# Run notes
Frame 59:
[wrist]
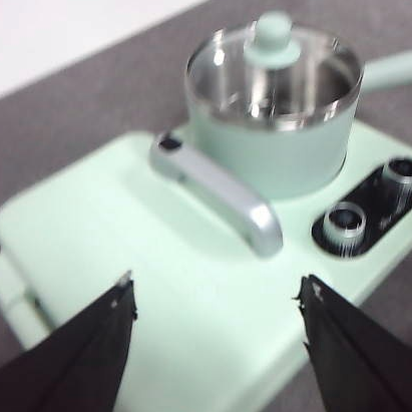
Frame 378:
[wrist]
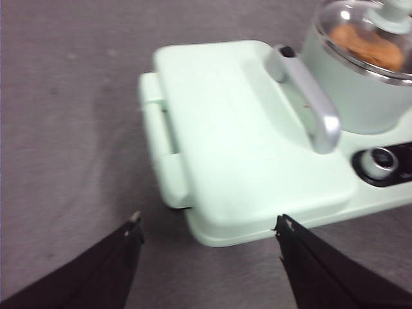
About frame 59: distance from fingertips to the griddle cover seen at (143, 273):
22 centimetres.
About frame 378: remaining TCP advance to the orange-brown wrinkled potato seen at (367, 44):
28 centimetres.
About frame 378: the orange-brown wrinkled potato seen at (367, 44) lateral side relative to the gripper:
Right.
